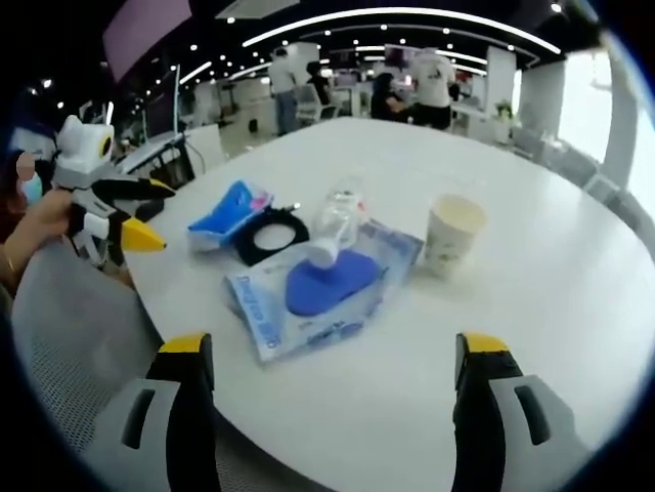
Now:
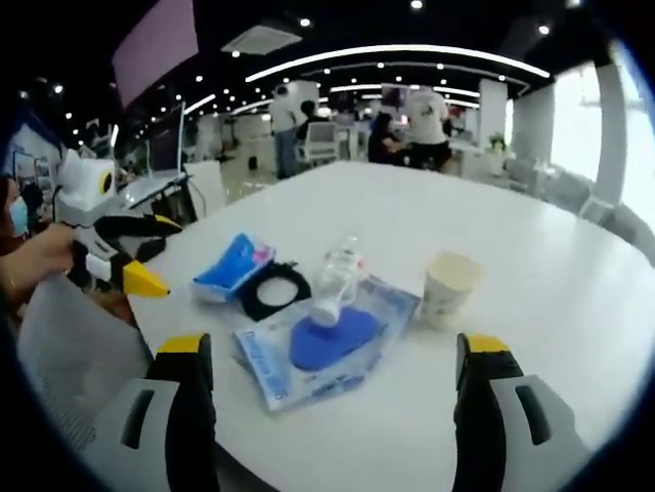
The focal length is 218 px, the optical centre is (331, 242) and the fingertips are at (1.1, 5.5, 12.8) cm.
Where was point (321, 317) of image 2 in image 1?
[319, 258]
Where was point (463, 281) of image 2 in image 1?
[468, 222]
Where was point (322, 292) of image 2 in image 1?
[321, 234]
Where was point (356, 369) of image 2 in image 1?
[355, 315]
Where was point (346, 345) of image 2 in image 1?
[344, 290]
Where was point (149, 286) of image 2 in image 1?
[146, 239]
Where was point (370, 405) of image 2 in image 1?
[370, 356]
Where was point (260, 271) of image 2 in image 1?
[257, 216]
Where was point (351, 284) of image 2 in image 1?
[350, 225]
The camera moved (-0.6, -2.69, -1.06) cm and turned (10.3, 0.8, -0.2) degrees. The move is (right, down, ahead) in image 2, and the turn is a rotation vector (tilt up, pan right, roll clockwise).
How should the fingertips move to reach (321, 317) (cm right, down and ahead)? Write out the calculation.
In image 1: (319, 258)
Lens distortion: too large to triangulate
Depth ≈ 23.0 cm
Right of the camera ≈ -1.1 cm
Down from the camera ≈ 8.3 cm
Offset = (right, down, depth) − fingertips = (-1.1, 8.3, 23.0) − (1.1, 5.5, 12.8) = (-2.2, 2.8, 10.2) cm
Between the fingers? no
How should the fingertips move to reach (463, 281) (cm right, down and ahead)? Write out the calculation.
In image 1: (468, 222)
Lens distortion: too large to triangulate
Depth ≈ 20.3 cm
Right of the camera ≈ 14.3 cm
Down from the camera ≈ 4.3 cm
Offset = (right, down, depth) − fingertips = (14.3, 4.3, 20.3) − (1.1, 5.5, 12.8) = (13.2, -1.2, 7.5) cm
Between the fingers? no
